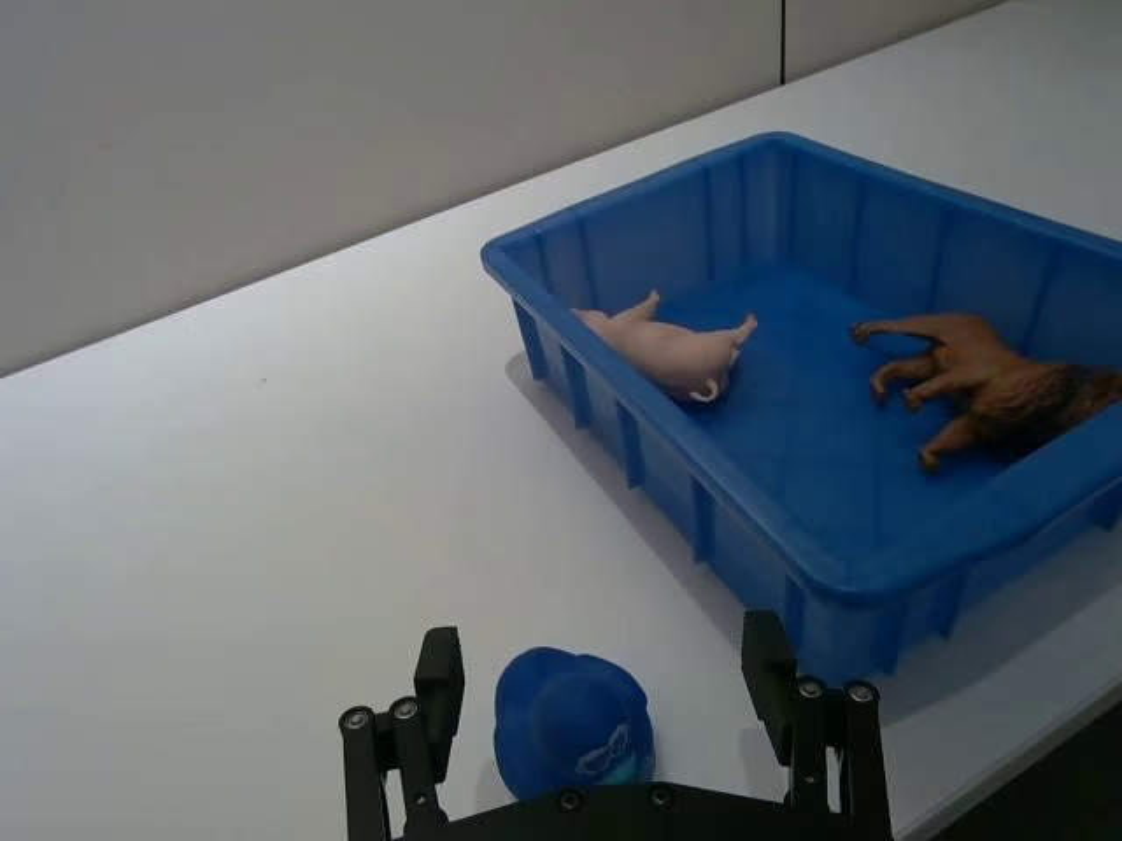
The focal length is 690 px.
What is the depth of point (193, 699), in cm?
25.4
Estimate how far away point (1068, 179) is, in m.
0.43
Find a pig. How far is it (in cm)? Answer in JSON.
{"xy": [672, 346], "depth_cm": 30.4}
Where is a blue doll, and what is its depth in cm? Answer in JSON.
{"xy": [575, 717], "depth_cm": 17.7}
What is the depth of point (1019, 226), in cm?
26.2
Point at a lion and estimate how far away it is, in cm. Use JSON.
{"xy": [984, 384], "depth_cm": 25.3}
